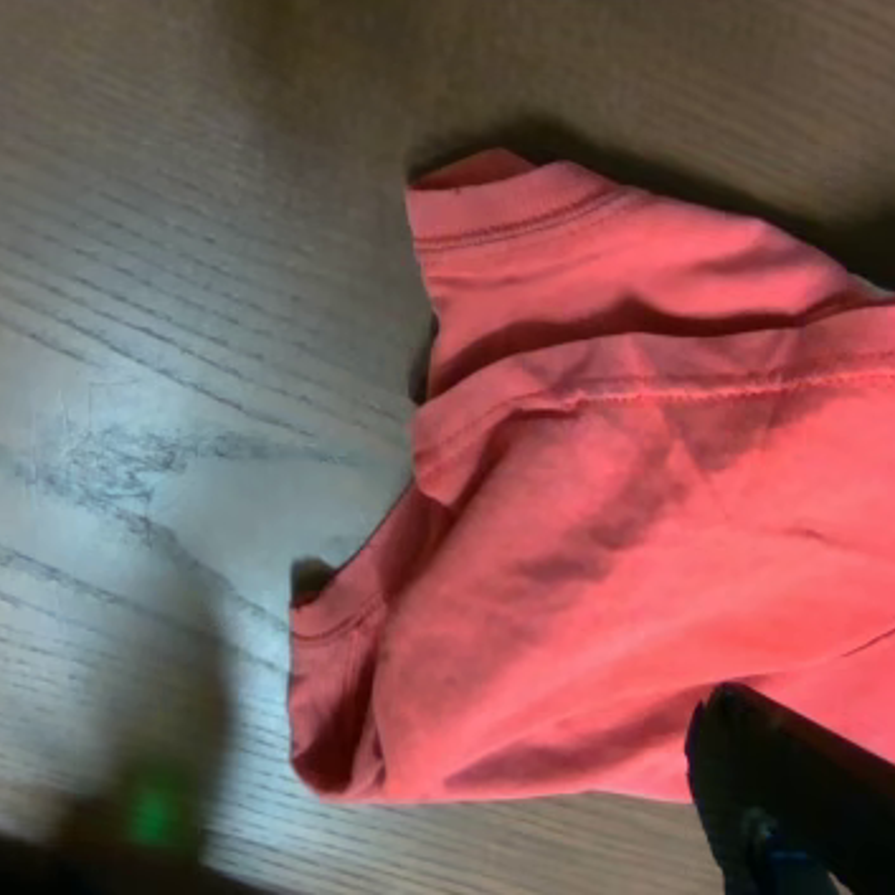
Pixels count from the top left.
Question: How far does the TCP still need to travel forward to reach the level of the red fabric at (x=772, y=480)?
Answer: About 14.4 cm

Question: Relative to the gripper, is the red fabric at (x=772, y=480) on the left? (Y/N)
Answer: N

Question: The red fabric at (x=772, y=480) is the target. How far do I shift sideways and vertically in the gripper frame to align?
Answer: Right 13.4 cm, down 4.6 cm

